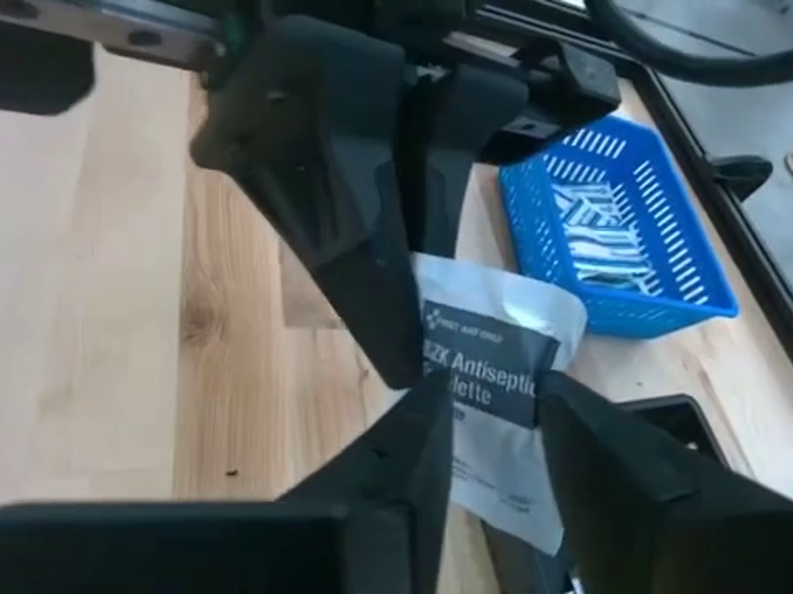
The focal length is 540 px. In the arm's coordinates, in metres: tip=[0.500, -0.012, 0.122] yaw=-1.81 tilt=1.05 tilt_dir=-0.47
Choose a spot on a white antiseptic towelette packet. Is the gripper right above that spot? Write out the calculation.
White antiseptic towelette packet: at (486, 388)
Spot straight below the gripper: (495, 390)
Gap right in the image ≈ 0.000 m
Gap up in the image ≈ 0.002 m
Image right, in the arm's axes = (cos(yaw), sin(yaw)) = (cos(-1.81), sin(-1.81)) = (-0.237, -0.972)
Image up, in the arm's axes = (-sin(yaw), cos(yaw)) = (0.972, -0.237)
Move = gap right * image right + gap up * image up = 0.000 * (-0.237, -0.972) + 0.002 * (0.972, -0.237) = (0.002, 0.000) m
New position = tip + move = (0.500, -0.012) + (0.002, 0.000) = (0.502, -0.012) m
Distance to move = sqrt(0.002^2 + 0.000^2) = 0.002 m
Lined up (within 0.02 m)? 0.002 < 0.02, so yes
